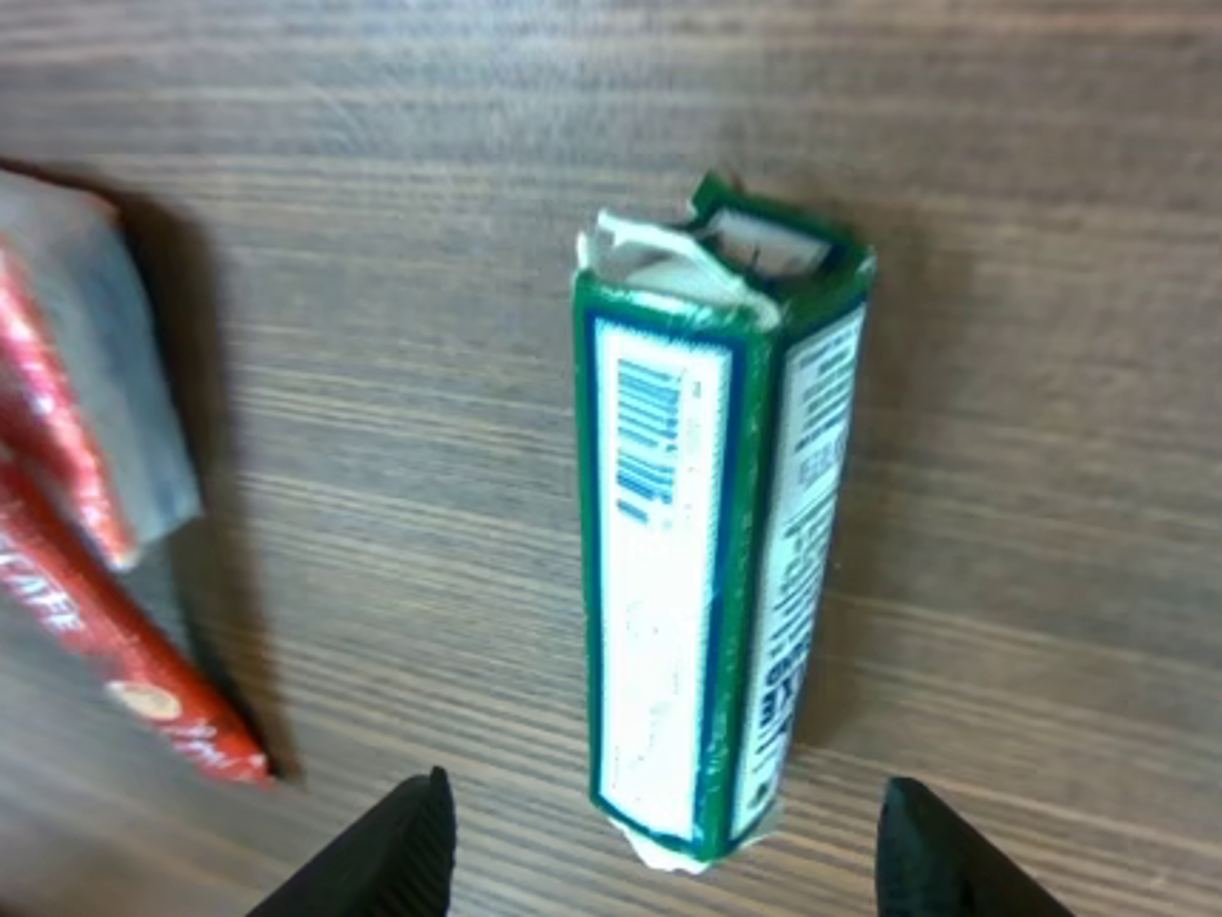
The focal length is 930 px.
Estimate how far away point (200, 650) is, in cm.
23.9
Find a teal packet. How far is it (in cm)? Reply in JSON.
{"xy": [719, 300], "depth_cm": 10.0}
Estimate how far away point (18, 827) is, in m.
0.354
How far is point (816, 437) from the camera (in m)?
0.115
